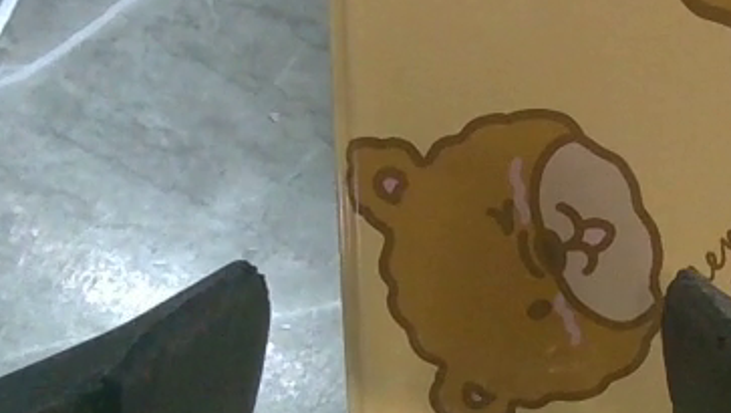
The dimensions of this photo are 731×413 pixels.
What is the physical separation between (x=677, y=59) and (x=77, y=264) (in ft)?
0.499

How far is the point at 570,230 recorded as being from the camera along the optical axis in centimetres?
15.0

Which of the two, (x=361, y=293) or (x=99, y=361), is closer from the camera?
(x=99, y=361)

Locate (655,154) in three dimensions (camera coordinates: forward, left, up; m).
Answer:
(0.144, -0.050, 0.009)

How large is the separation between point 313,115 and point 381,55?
0.067 m

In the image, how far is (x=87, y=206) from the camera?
0.220 m

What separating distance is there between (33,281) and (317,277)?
2.69 inches

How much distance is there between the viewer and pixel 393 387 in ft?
0.534

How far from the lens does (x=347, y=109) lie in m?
0.150

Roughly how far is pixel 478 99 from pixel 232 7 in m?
0.083

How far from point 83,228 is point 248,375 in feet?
0.300

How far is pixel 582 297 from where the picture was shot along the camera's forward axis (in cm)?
15.3

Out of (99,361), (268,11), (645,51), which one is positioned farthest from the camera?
(268,11)

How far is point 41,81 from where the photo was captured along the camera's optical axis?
0.699ft

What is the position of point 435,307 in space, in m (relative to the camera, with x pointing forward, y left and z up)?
(0.157, -0.013, -0.018)

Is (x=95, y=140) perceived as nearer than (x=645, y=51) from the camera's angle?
No

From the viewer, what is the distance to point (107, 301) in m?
0.225

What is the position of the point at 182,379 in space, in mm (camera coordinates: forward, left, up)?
(116, 23, -22)

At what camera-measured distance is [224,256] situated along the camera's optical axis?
221mm

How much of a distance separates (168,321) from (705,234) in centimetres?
9.1

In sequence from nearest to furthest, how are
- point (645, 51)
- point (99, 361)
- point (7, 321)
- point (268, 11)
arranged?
point (99, 361), point (645, 51), point (268, 11), point (7, 321)

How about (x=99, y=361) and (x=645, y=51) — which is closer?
(x=99, y=361)

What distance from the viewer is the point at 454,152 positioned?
149 mm
